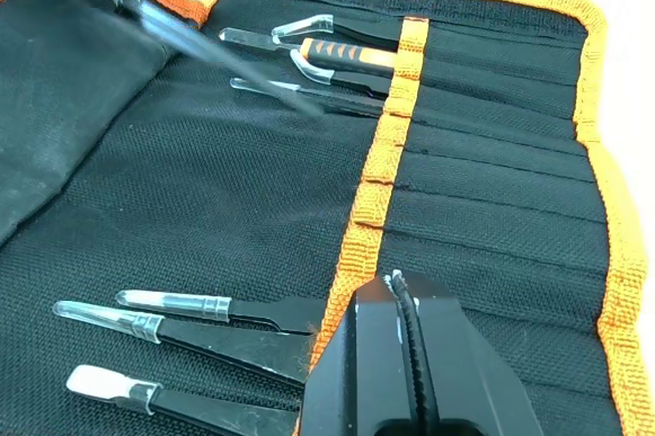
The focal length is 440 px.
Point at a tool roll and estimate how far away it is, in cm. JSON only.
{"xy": [145, 175], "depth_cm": 13.7}
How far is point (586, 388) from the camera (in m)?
0.100
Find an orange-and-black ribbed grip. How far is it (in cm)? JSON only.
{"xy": [326, 54], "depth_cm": 18.4}
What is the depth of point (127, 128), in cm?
14.8
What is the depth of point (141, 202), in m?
0.132
